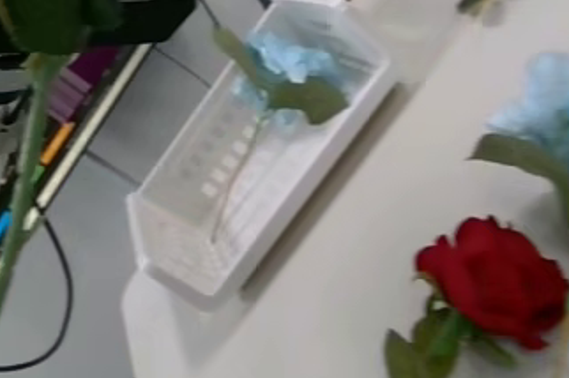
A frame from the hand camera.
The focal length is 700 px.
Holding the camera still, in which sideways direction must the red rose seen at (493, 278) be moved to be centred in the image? left
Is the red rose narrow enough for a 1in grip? no
